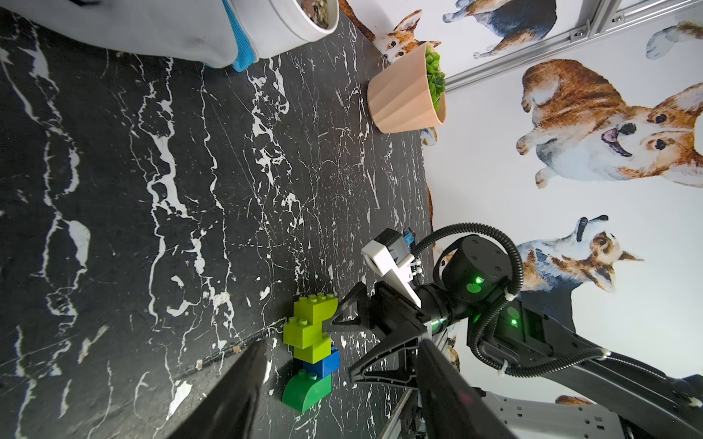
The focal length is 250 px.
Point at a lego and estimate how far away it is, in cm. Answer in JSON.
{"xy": [308, 387], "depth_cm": 26.2}
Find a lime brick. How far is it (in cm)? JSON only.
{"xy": [301, 334], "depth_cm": 25.8}
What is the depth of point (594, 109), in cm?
62.2
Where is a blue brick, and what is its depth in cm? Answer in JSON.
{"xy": [326, 366], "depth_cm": 27.9}
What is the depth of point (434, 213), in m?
0.83
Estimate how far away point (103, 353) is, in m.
0.16
